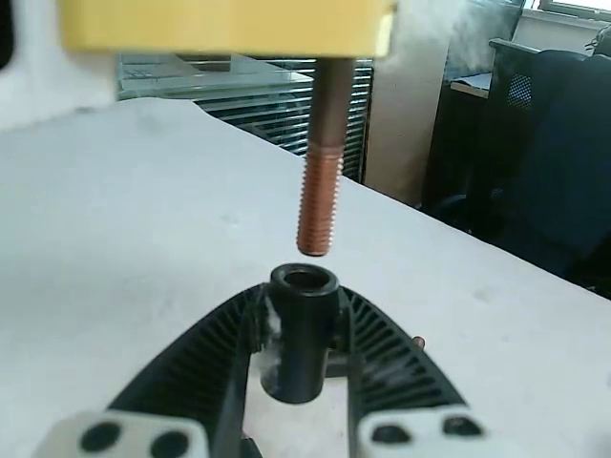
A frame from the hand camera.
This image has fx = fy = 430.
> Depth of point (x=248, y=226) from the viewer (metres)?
Roughly 0.42 m.
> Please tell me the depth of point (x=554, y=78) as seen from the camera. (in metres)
About 0.43 m from the camera.
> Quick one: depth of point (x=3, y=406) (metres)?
Point (x=3, y=406) sits about 0.22 m away.
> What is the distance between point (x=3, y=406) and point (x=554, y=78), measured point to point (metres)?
Close to 0.51 m.
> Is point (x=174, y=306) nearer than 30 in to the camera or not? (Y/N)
Y.
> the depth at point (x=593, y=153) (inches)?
16 in from the camera.
